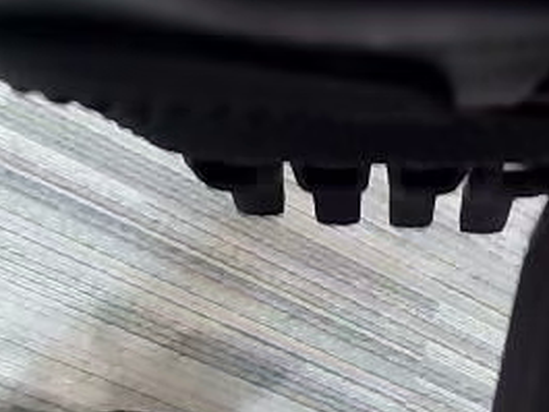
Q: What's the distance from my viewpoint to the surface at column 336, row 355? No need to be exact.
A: It's 0.56 m away.
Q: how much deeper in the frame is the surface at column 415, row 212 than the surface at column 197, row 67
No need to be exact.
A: It's 0.10 m deeper.
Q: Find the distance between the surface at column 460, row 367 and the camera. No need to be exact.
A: It's roughly 0.58 m from the lens.
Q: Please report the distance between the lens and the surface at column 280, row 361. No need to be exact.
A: 0.55 m from the camera.
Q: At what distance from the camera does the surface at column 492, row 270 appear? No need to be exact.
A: Around 0.61 m.
